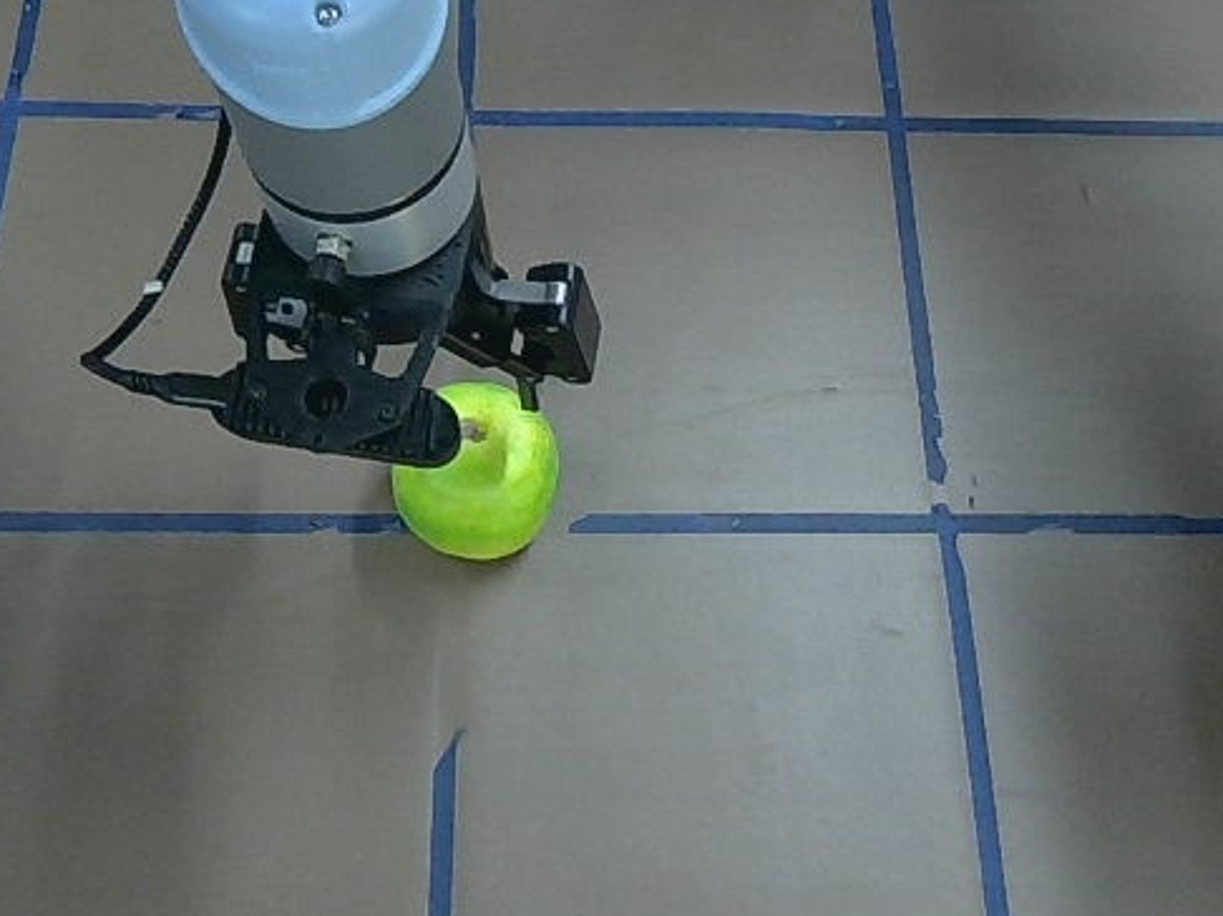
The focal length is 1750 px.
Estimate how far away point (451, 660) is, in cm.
82.1
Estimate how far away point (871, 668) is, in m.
0.829
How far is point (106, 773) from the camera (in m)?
0.789
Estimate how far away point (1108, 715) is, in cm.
82.5
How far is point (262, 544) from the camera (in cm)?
84.2
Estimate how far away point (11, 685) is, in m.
0.803
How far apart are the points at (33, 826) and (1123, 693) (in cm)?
50.2
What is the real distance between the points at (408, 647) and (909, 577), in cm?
24.4
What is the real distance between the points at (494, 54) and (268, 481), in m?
0.281
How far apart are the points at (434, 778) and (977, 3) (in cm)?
54.3
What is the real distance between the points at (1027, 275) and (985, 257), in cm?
2.5
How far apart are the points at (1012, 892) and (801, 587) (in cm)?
16.4
